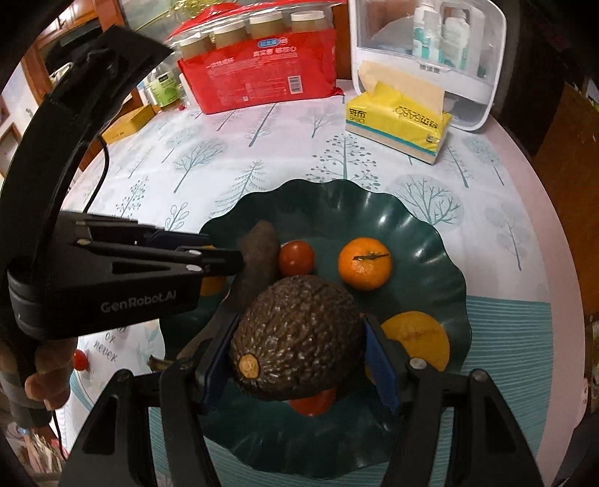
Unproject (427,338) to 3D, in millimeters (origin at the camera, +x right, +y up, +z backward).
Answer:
(69, -44, -104)

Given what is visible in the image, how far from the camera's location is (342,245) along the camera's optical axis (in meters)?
0.192

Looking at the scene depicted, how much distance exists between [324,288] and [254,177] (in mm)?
203

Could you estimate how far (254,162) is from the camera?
273 mm

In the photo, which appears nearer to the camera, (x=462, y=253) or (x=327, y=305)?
(x=327, y=305)

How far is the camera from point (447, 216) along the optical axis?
202mm

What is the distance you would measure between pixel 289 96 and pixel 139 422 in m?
0.471

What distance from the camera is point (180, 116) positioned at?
0.420m

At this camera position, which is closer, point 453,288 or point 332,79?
point 453,288

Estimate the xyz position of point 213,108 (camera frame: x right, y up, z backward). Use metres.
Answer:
(-0.177, 0.302, -0.367)

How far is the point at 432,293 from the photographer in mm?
152

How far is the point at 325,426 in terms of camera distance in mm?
124

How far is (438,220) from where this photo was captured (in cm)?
20.1

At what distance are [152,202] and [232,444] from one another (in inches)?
11.96

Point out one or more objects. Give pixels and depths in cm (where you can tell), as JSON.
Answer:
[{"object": "yellow tissue pack", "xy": [399, 120], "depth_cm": 22.1}, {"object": "white organiser box", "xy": [431, 56]}, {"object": "red package", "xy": [262, 75], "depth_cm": 30.5}, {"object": "red tomato", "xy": [297, 257], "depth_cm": 16.5}, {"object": "tangerine", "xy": [364, 263], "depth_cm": 14.9}, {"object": "dark brown banana", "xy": [257, 259], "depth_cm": 16.1}]

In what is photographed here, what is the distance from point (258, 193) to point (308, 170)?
80mm

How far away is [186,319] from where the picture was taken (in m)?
0.164

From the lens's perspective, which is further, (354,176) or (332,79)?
(332,79)
